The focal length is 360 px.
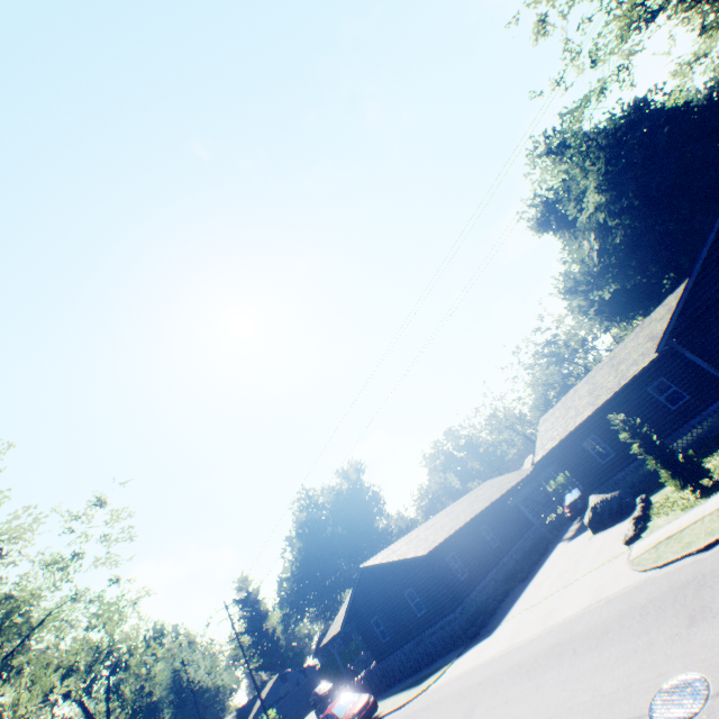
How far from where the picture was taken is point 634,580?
10828mm

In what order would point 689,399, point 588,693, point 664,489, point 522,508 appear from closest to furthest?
point 588,693, point 664,489, point 689,399, point 522,508

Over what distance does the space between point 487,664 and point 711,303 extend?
18018 mm

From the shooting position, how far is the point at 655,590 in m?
9.41

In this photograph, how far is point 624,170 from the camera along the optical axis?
109 feet

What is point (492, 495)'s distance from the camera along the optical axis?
31516mm

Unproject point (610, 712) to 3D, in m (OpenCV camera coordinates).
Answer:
(4.72, 6.64, 6.76)

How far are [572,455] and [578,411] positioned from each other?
2.91 m

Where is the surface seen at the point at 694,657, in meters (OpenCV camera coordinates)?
(5.98, 5.32, 6.41)

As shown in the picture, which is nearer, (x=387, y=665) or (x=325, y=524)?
(x=387, y=665)

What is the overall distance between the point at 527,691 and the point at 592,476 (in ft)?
55.1

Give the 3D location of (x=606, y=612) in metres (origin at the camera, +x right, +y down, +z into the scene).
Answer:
(7.08, 7.28, 10.33)

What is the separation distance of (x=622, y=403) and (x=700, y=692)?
19123 millimetres

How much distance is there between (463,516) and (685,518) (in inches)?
726

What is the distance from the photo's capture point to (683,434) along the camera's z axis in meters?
19.8

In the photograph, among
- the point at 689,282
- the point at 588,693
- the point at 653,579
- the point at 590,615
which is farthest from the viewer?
the point at 689,282

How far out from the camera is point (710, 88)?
36438 millimetres

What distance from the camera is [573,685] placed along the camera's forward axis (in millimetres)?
8383

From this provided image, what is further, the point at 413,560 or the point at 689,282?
the point at 413,560

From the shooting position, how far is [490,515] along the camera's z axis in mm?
30172

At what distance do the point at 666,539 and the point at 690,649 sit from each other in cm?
595

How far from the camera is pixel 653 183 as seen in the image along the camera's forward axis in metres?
29.8

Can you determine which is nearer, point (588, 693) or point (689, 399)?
point (588, 693)
